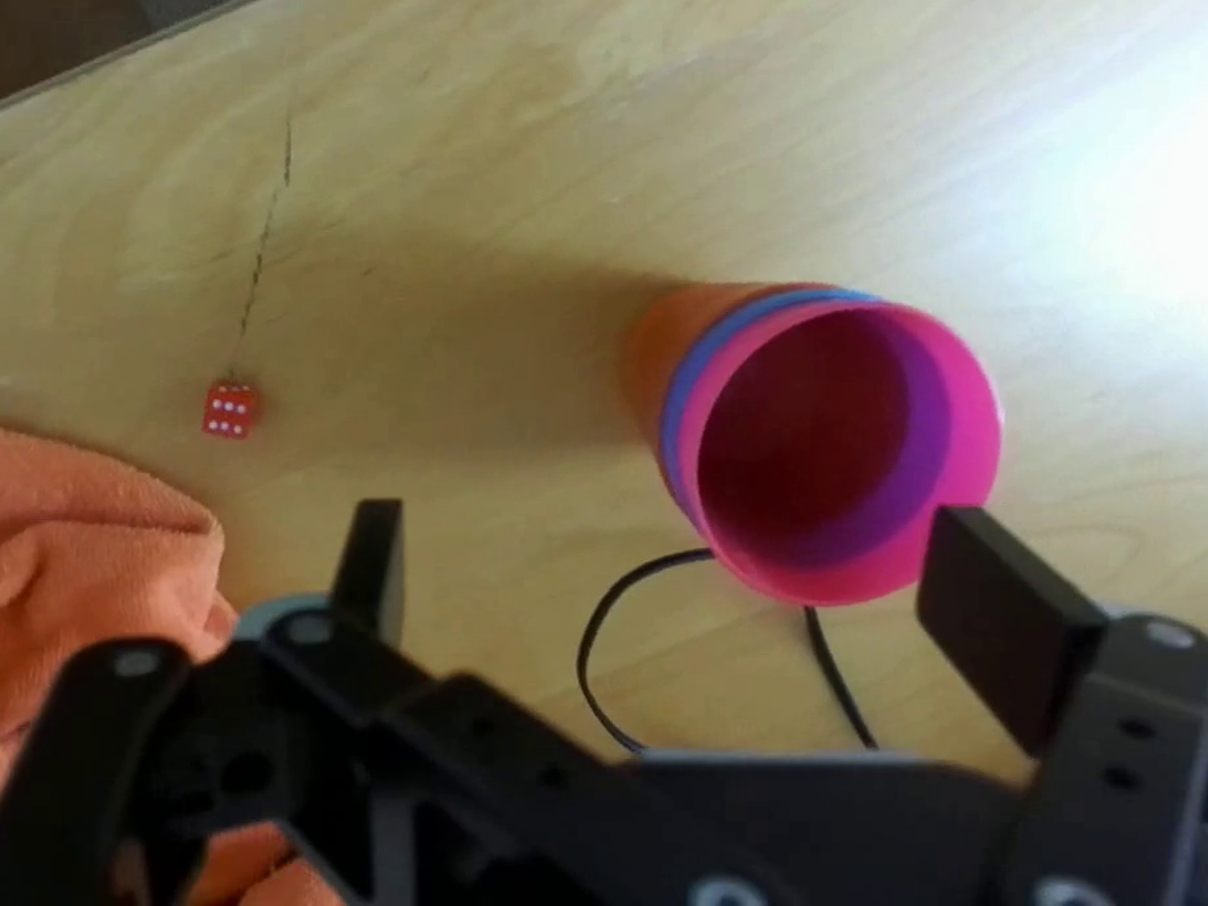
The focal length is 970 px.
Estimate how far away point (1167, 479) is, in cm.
37.3
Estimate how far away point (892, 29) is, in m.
0.32
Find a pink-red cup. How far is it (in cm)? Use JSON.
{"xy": [838, 416], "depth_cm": 31.6}
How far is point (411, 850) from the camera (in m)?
0.10
